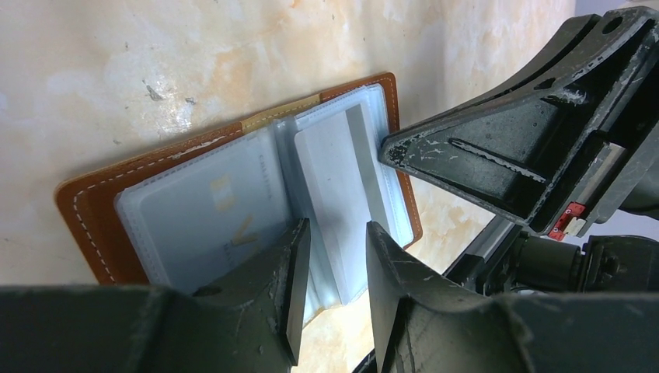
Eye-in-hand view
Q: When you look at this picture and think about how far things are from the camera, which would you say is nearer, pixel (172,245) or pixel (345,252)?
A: pixel (172,245)
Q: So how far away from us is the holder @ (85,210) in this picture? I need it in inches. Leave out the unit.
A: 3.7
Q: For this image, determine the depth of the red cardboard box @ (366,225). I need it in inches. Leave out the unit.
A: Red cardboard box not visible
